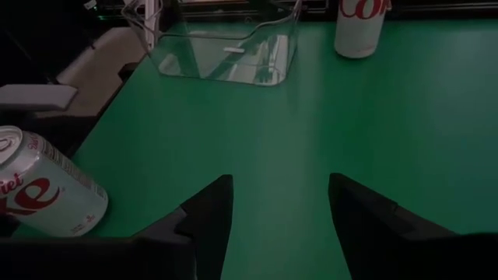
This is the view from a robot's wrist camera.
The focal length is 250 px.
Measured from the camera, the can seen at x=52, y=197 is 22.6cm away.
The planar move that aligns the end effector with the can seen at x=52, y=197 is 19.0cm left and 7.1cm down.
